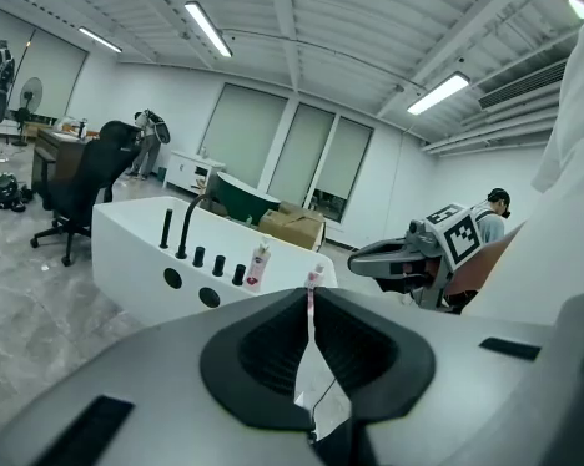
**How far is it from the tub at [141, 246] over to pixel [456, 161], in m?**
approximately 4.25 m

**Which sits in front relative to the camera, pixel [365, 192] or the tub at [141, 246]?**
the tub at [141, 246]

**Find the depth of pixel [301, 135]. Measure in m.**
approximately 3.36 m

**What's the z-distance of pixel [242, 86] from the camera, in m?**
approximately 3.13 m

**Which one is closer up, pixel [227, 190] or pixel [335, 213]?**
pixel [227, 190]

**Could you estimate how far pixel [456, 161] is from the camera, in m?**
approximately 2.50 m

